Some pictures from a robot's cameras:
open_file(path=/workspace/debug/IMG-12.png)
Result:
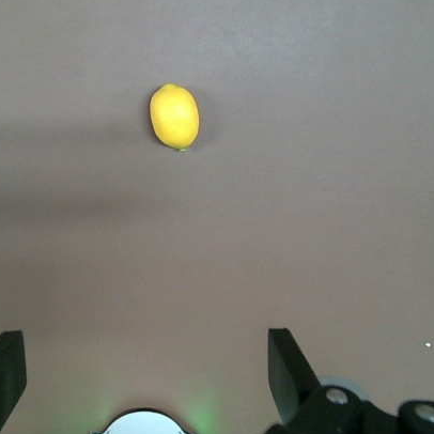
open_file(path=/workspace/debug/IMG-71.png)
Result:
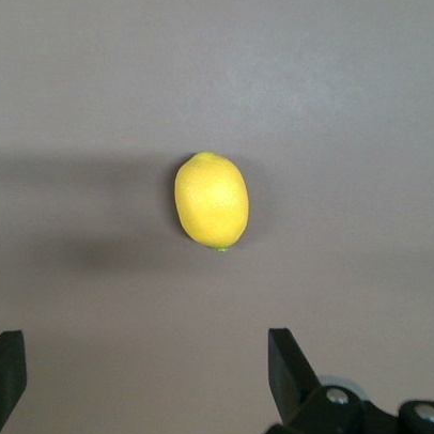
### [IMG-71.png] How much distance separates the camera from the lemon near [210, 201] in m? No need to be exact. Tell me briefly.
0.35 meters, roughly.

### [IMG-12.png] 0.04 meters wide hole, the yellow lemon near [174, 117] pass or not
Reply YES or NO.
NO

